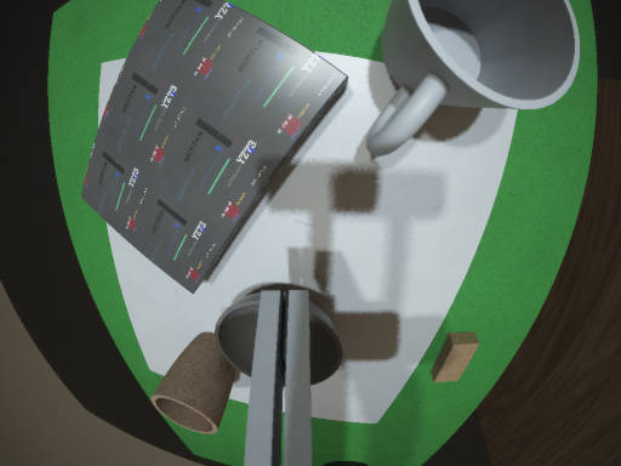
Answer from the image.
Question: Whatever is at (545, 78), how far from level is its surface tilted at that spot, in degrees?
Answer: 90

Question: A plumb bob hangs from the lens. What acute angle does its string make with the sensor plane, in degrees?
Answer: 65

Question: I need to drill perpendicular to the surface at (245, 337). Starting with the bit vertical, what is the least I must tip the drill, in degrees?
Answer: 53

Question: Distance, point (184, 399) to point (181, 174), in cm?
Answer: 17

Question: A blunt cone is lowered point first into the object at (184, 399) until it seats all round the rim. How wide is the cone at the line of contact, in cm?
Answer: 5

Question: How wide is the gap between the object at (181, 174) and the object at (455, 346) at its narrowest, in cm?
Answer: 20

